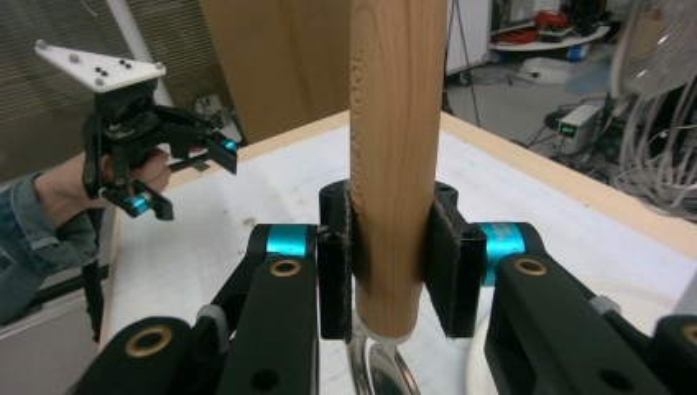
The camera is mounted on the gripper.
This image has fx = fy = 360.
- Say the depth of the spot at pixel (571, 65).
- About 240 centimeters.
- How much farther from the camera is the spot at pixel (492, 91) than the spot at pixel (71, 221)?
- About 187 centimeters.
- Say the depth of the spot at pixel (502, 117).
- About 197 centimeters.
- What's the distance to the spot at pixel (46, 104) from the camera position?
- About 220 centimeters.
